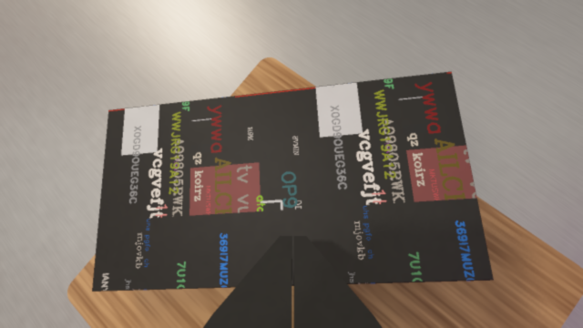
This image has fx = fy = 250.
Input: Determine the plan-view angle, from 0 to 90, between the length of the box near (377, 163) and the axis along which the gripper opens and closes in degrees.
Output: 4 degrees
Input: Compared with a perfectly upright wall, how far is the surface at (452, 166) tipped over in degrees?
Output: 90 degrees
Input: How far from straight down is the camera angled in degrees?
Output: 13 degrees
